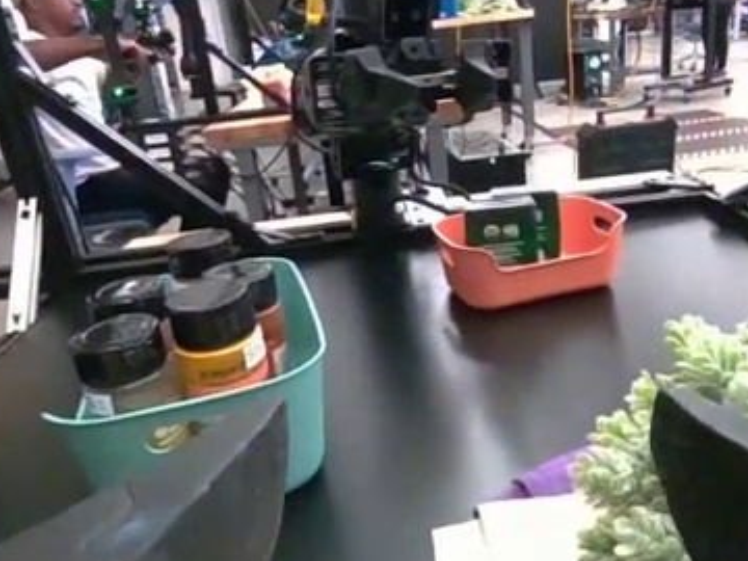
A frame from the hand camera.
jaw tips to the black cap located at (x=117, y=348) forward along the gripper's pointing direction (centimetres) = 21.4
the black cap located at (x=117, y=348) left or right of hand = left
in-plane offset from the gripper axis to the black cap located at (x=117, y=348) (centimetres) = 15.2 to the left and 7.8 down
